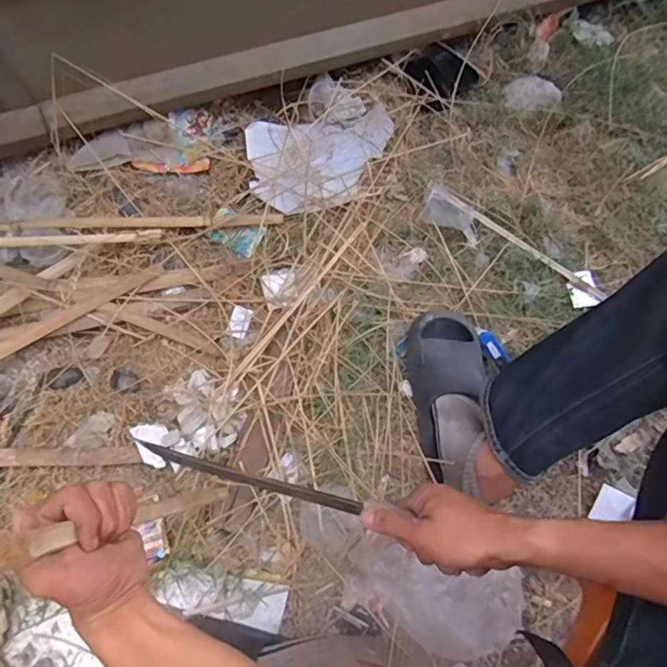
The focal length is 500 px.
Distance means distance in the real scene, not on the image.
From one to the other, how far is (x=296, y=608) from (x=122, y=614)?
411 mm

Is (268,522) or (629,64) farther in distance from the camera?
(629,64)

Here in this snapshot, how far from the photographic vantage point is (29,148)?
0.887m

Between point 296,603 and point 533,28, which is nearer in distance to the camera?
point 296,603

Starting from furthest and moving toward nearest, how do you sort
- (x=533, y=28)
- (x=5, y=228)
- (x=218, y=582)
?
1. (x=533, y=28)
2. (x=5, y=228)
3. (x=218, y=582)

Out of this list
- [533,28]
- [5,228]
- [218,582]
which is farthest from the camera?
[533,28]

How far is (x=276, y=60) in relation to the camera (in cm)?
90.9

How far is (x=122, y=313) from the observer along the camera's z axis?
813 mm

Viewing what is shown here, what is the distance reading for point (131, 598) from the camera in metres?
0.381

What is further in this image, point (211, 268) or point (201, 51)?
point (201, 51)

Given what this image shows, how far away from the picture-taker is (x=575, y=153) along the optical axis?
3.024 ft

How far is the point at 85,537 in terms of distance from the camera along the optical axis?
0.365m

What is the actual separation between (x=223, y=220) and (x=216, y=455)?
39.9 centimetres

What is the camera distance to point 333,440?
0.772 m

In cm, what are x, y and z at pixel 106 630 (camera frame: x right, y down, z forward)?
(-16.4, 21.5, 36.5)

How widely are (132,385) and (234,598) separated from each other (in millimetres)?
354

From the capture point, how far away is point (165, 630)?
0.375 meters

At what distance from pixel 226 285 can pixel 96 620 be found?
0.563m

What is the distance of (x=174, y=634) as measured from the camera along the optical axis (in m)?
0.375

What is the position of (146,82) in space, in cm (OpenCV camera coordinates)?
(-31.1, -41.8, 84.0)

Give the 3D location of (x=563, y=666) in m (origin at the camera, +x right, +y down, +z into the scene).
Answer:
(0.204, 0.297, 0.449)

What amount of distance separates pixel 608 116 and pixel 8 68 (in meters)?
1.008

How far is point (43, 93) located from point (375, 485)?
2.703 ft
